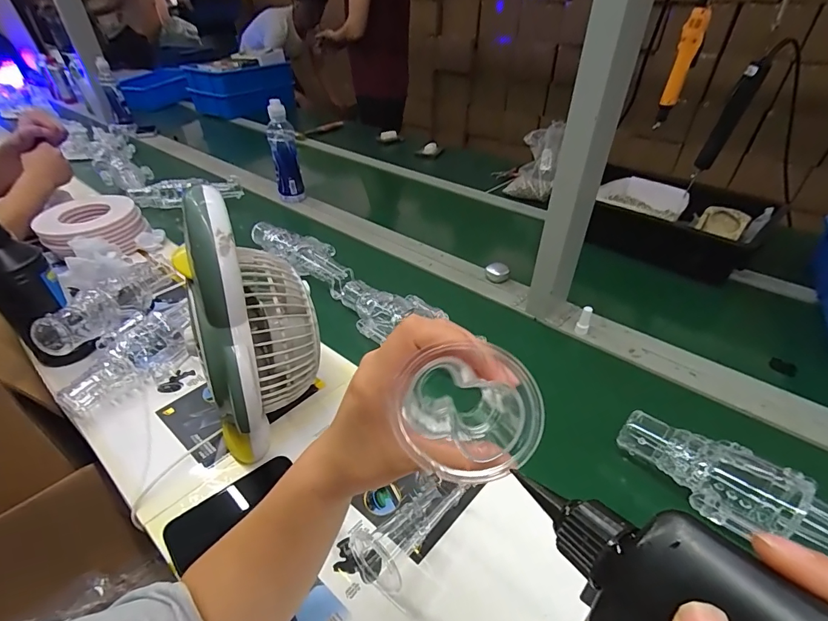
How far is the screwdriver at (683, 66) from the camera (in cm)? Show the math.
Opposite edges: (699, 6), (659, 127)
Real size across the view ≈ 26.0 cm
Apparent size = sqrt((699 - 659)^2 + (127 - 6)^2) = 127 px
Focal length ≈ 420 px
Depth = focal length * real size / apparent size = 420 * 26.0 / 127 = 86.0 cm
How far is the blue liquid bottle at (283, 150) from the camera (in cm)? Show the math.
Opposite edges: (275, 98), (292, 202)
Real size across the view ≈ 27.4 cm
Apparent size = sqrt((292 - 275)^2 + (202 - 98)^2) = 105 px
Depth = focal length * real size / apparent size = 420 * 27.4 / 105 = 109.6 cm
